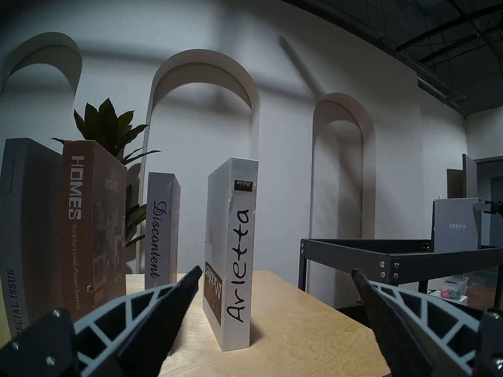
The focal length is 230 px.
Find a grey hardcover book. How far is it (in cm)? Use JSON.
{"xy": [455, 221], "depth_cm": 74.8}
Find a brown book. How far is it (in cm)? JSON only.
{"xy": [94, 179], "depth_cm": 24.9}
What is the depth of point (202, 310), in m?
0.447
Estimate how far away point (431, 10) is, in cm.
316.8
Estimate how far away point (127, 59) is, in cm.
133.6
